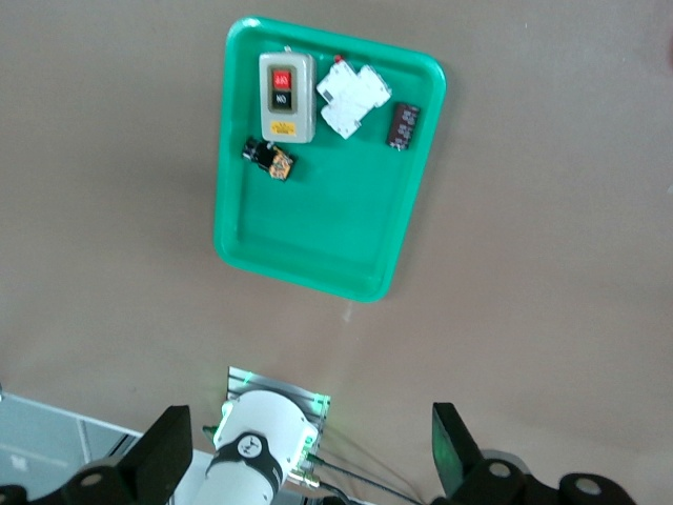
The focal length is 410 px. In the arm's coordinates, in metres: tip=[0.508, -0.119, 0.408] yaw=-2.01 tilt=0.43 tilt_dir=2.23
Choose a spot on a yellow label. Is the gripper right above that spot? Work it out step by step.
Yellow label: at (279, 126)
Spot straight below the gripper: (395, 163)
Error right in the image ≈ -0.139 m
Error up in the image ≈ 0.051 m
Image right, in the arm's axes = (cos(yaw), sin(yaw)) = (cos(-2.01), sin(-2.01)) = (-0.425, -0.905)
Image up, in the arm's axes = (-sin(yaw), cos(yaw)) = (0.905, -0.425)
Move = error right × image right + error up × image up = -0.139 × (-0.425, -0.905) + 0.051 × (0.905, -0.425) = (0.105, 0.104) m
Target = tip + move = (0.508, -0.119) + (0.105, 0.104) = (0.613, -0.015) m
Length of the move = √(0.105² + 0.104²) = 0.148 m
Lined up (within 0.02 m)? 0.148 ≥ 0.02, so no
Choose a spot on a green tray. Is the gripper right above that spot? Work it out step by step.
Green tray: at (323, 230)
Spot straight below the gripper: (395, 163)
Error right in the image ≈ -0.100 m
Error up in the image ≈ -0.101 m
Image right, in the arm's axes = (cos(yaw), sin(yaw)) = (cos(-2.01), sin(-2.01)) = (-0.425, -0.905)
Image up, in the arm's axes = (-sin(yaw), cos(yaw)) = (0.905, -0.425)
Move = error right × image right + error up × image up = -0.100 × (-0.425, -0.905) + (-0.101) × (0.905, -0.425) = (-0.049, 0.133) m
Target = tip + move = (0.508, -0.119) + (-0.049, 0.133) = (0.459, 0.014) m
Length of the move = √((-0.049)² + 0.133²) = 0.142 m
Lined up (within 0.02 m)? 0.142 ≥ 0.02, so no
